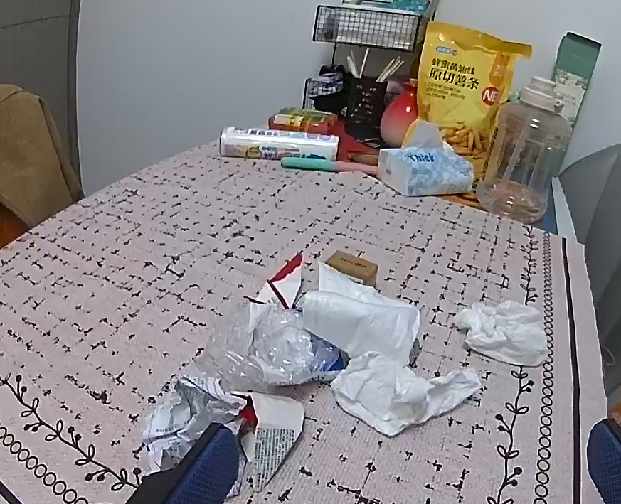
1. Work out whether the table located at column 57, row 302 or the point at column 227, row 8 is the more distant one.
(A) the point at column 227, row 8 (B) the table located at column 57, row 302
A
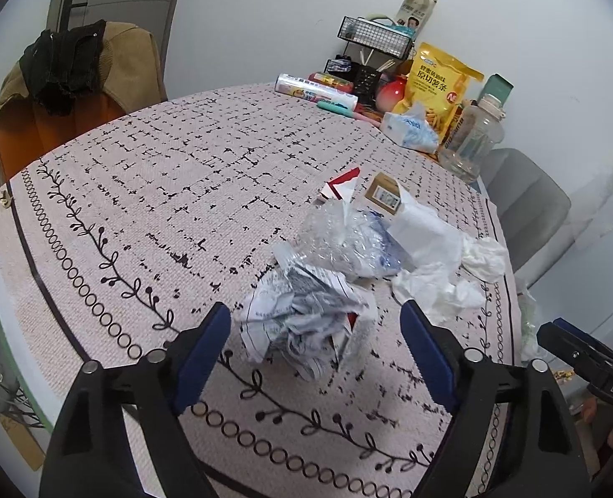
2. Work out whether the crumpled printed paper located at column 306, row 320 or the point at column 363, row 257 is the more distant one.
(A) the point at column 363, row 257 (B) the crumpled printed paper located at column 306, row 320
A
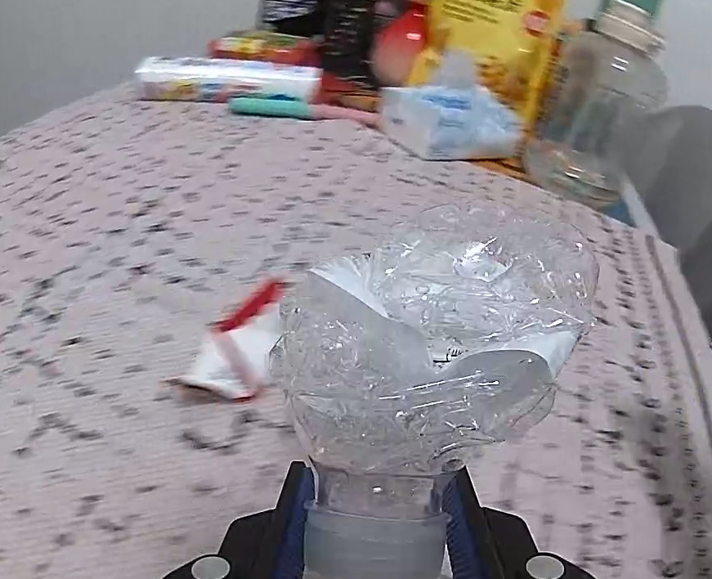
3. Work out whether the tissue box located at column 449, row 120 or the point at column 695, row 335 is the more distant one.
(A) the point at column 695, row 335 (B) the tissue box located at column 449, row 120
B
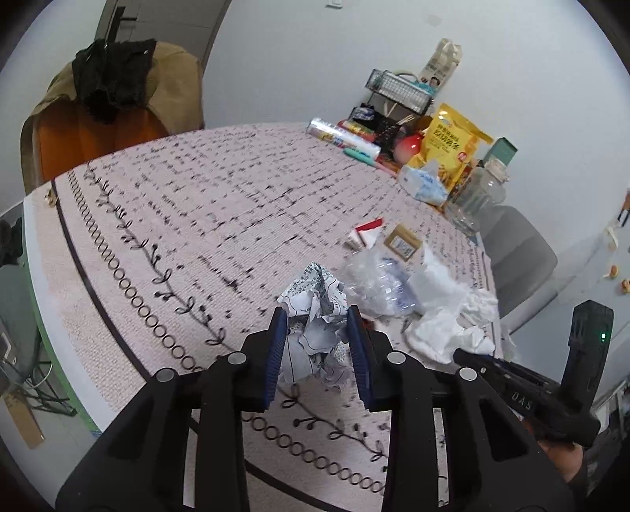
4. Work out whether the crumpled printed paper ball located at column 315, row 312 or the patterned table located at column 177, row 204 is the more distant one.
(A) the crumpled printed paper ball (B) the patterned table
B
